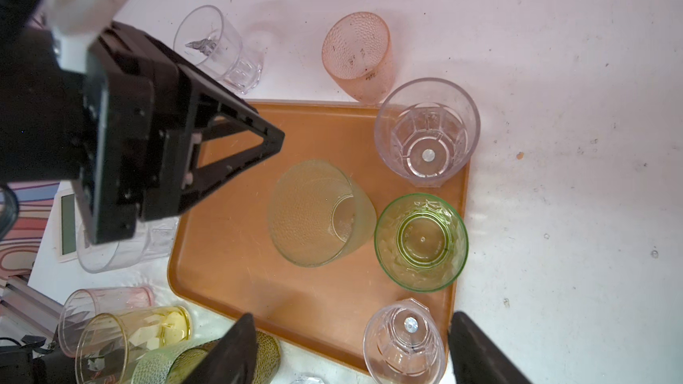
left or right for the tray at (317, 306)

left

So how far away from us is the tray in this picture?

~31.2 centimeters

